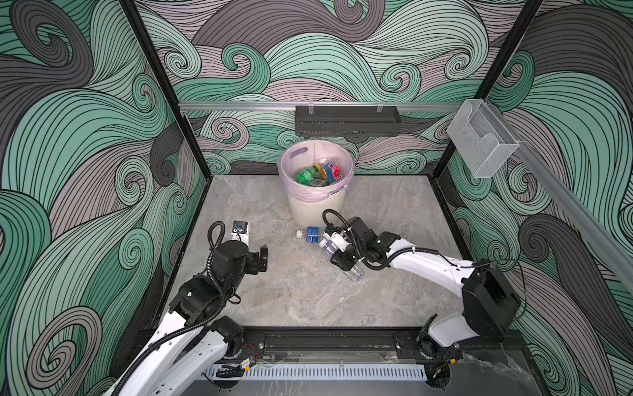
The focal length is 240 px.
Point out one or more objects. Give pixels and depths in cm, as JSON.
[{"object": "white slotted cable duct", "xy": [393, 372], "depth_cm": 70.9}]
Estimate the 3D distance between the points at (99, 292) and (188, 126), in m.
0.686
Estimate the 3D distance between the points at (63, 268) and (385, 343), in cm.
88.5
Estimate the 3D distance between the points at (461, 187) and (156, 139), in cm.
126.6
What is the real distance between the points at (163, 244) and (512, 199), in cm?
125.9
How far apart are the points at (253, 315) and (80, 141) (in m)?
0.690
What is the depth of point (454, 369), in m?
0.710
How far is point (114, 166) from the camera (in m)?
0.688
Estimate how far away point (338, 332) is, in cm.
78.2
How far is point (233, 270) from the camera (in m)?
0.515
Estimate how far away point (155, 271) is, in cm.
86.5
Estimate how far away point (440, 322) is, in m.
0.605
